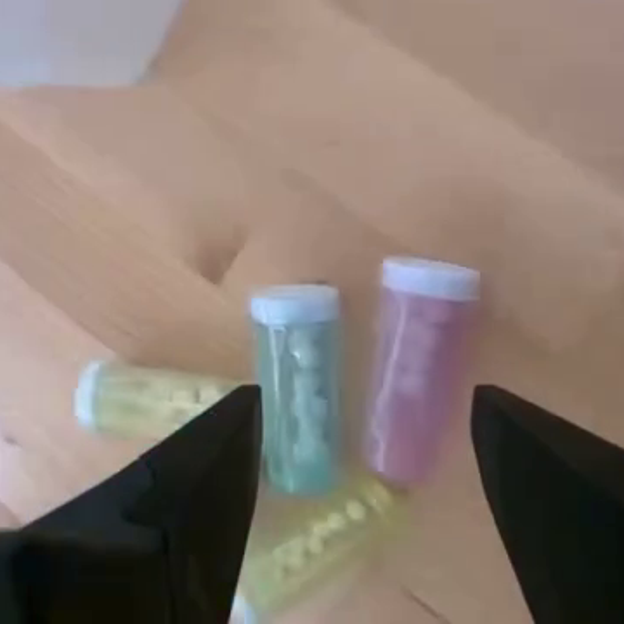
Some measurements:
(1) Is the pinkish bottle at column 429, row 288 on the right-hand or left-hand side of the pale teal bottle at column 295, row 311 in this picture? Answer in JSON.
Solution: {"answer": "right"}
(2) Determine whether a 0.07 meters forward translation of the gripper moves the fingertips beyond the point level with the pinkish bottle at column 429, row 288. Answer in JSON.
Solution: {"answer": true}
